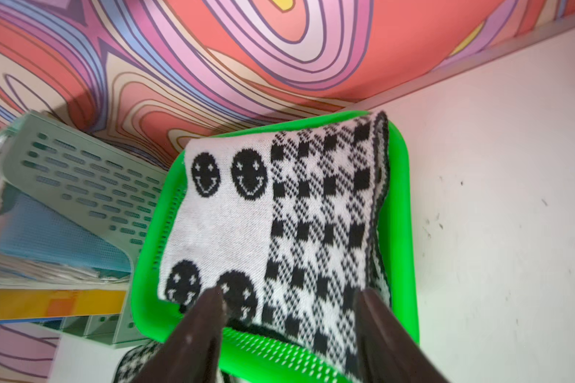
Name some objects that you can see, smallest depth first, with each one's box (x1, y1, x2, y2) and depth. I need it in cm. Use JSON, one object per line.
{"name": "green plastic tray", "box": [131, 111, 419, 383], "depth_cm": 24.7}
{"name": "black and white towel", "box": [158, 112, 390, 380], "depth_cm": 27.7}
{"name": "grey plastic basket", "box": [1, 112, 166, 346], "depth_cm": 37.6}

